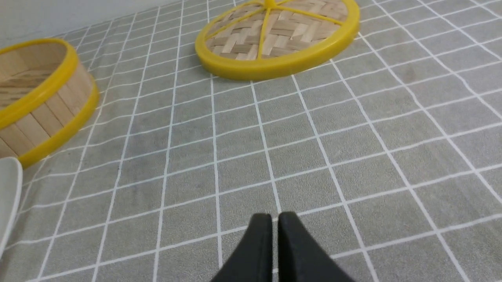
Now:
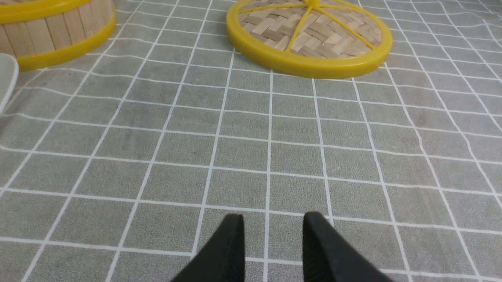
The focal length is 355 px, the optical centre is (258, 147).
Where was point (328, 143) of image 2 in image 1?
[323, 131]
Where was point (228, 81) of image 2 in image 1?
[213, 107]
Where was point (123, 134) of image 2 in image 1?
[129, 191]
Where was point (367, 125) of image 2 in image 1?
[356, 100]
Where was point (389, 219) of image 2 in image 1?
[403, 185]
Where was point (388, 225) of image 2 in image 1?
[403, 191]
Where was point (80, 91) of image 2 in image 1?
[83, 165]
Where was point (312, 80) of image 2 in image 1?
[292, 76]
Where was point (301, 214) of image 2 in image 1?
[314, 210]
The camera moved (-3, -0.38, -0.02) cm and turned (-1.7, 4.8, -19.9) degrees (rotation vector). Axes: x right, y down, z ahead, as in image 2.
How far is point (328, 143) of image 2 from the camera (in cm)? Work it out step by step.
Match in image 1: (323, 131)
Lens distortion: small
Without the rotation = (323, 131) rotated by (1.7, -4.8, 19.9) degrees = (297, 139)
Parallax in x = 297 - 328 = -31 px
Pixels from centre = 297 - 258 = 39 px
Depth = (focal length * move right - pixels from centre * move ahead) / parallax = (355 * (-3) - 39 * (-0.02)) / (-31) = (-1065 - (-0.78)) / (-31) = -1064.22 / (-31) = 34.3 cm
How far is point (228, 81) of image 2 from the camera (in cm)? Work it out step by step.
Match in image 1: (213, 107)
Lens distortion: small
Without the rotation = (213, 107) rotated by (1.7, -4.8, 19.9) degrees = (201, 78)
Parallax in x = 201 - 228 = -27 px
Pixels from centre = 201 - 258 = -57 px
Depth = (focal length * move right - pixels from centre * move ahead) / parallax = (355 * (-3) - (-57) * (-0.02)) / (-27) = (-1065 - 1.14) / (-27) = -1066.14 / (-27) = 39.5 cm
